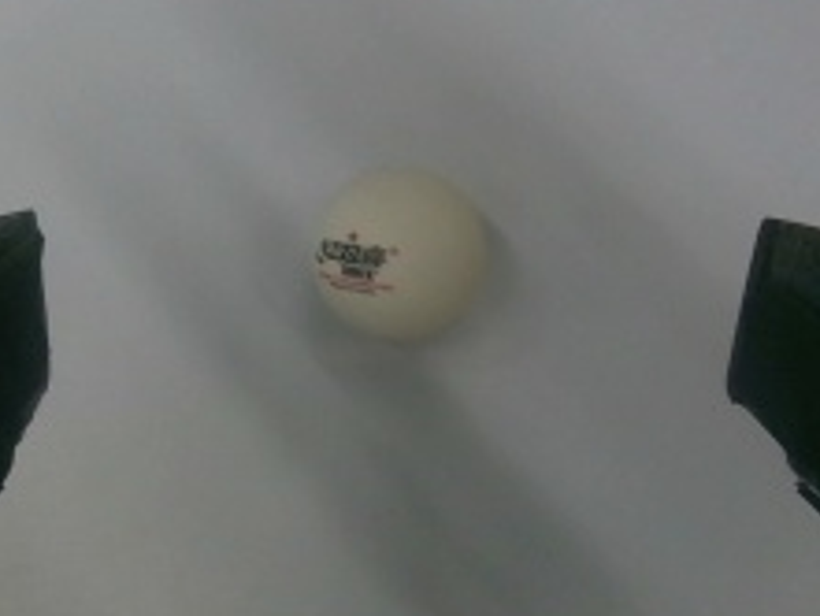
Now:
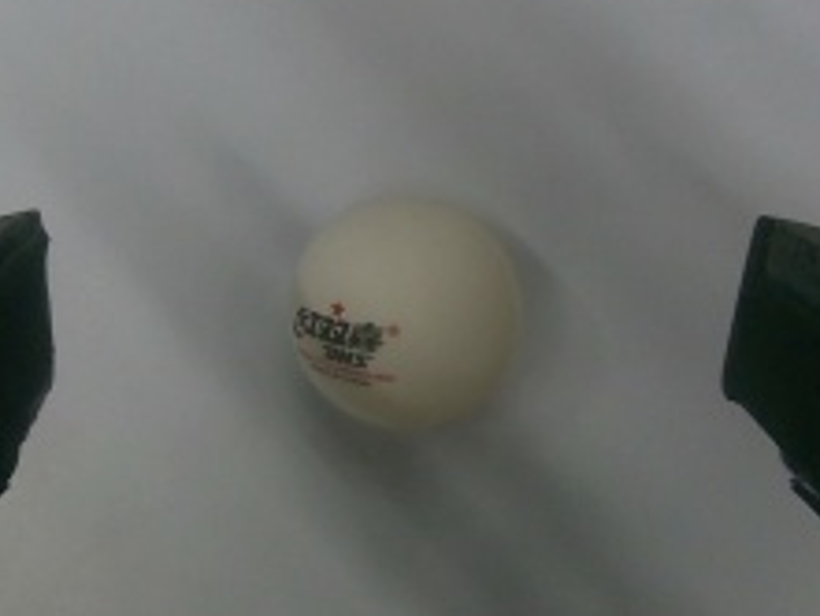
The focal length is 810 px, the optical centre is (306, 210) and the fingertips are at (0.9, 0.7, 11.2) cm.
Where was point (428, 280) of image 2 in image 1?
[419, 223]
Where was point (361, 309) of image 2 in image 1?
[370, 237]
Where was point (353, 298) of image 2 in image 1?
[364, 229]
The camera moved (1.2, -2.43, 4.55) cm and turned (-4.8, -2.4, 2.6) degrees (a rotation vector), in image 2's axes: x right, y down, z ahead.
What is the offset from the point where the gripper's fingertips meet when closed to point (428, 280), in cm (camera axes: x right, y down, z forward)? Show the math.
Match in image 1: (419, 223)
Lens distortion: small
Without the rotation = (419, 223) rotated by (4.8, 2.4, -2.6) degrees = (453, 149)
Shift in y = 149 - 280 = -131 px
Pixels from centre = 149 - 210 = -61 px
Depth = (focal length * move down - pixels from centre * move ahead) / shift = (810 * (-2.43) - (-61) * 4.55) / (-131) = (-1968.3 - (-277.55)) / (-131) = -1690.75 / (-131) = 12.9 cm
Right of the camera = (x - centre x) * depth / focal length = (428 - 306) * 12.9 / 810 = 1.9 cm
Down from the camera = (y - centre y) * depth / focal length = (280 - 210) * 12.9 / 810 = 1.1 cm
From the fingertips = (right, down, depth) - fingertips = (1.9, 1.1, 12.9) - (0.9, 0.7, 11.2) = (1.0, 0.4, 1.7) cm
If I closed now, would that point be between the fingertips? maybe
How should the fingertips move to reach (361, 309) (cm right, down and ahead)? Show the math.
Match in image 1: (370, 237)
Lens distortion: small
Without the rotation = (370, 237) rotated by (4.8, 2.4, -2.6) degrees = (404, 165)
Shift in y = 165 - 309 = -144 px
Pixels from centre = 165 - 210 = -45 px
Depth = (focal length * move down - pixels from centre * move ahead) / shift = (810 * (-2.43) - (-45) * 4.55) / (-144) = (-1968.3 - (-204.75)) / (-144) = -1763.55 / (-144) = 12.2 cm
Right of the camera = (x - centre x) * depth / focal length = (361 - 306) * 12.2 / 810 = 0.8 cm
Down from the camera = (y - centre y) * depth / focal length = (309 - 210) * 12.2 / 810 = 1.5 cm
From the fingertips = (right, down, depth) - fingertips = (0.8, 1.5, 12.2) - (0.9, 0.7, 11.2) = (-0.1, 0.8, 1.0) cm
If I closed now, would that point be between the fingertips? maybe
